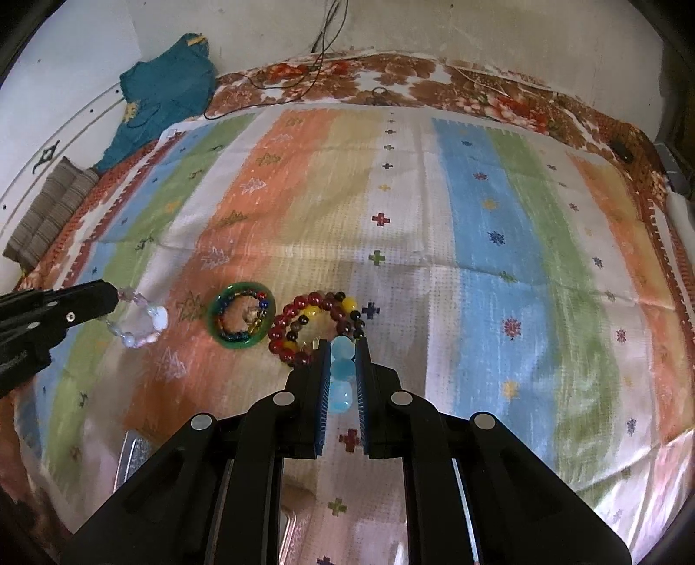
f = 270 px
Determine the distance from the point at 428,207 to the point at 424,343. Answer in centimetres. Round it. 17 cm.
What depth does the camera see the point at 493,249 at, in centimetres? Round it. 27 cm.
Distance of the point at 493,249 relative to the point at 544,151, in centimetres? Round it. 38 cm.
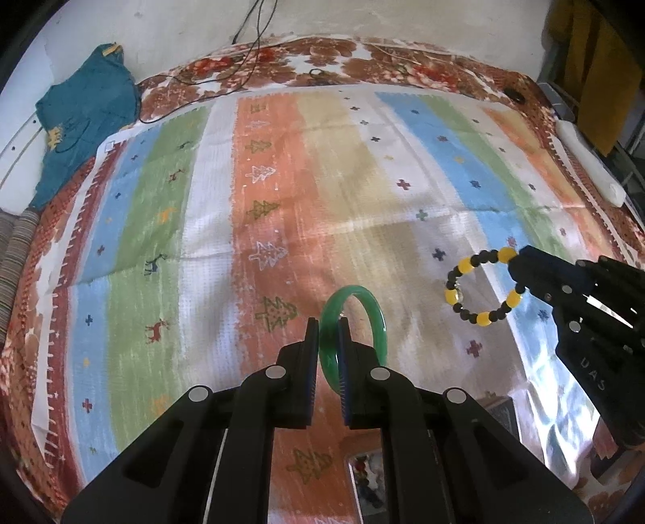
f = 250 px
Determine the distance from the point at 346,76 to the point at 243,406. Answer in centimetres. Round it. 71 cm.
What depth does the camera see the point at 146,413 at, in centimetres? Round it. 17 cm.
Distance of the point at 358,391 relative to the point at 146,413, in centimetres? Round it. 24 cm.
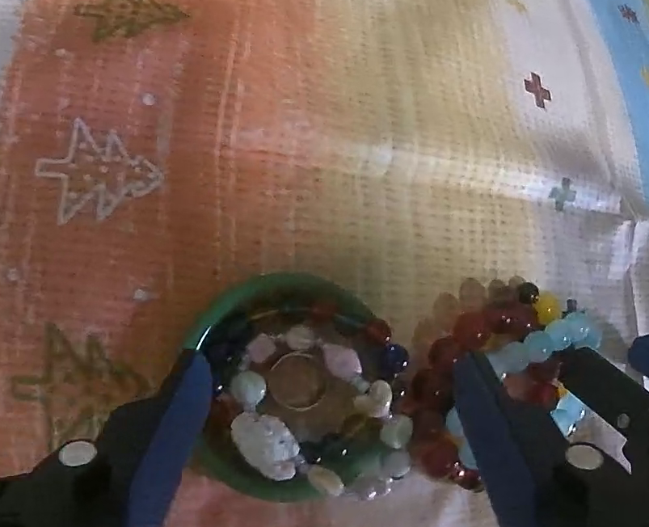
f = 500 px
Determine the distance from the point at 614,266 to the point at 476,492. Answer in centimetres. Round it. 13 cm.
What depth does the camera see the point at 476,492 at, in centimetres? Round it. 17 cm.
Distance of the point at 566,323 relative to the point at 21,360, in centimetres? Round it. 19 cm.
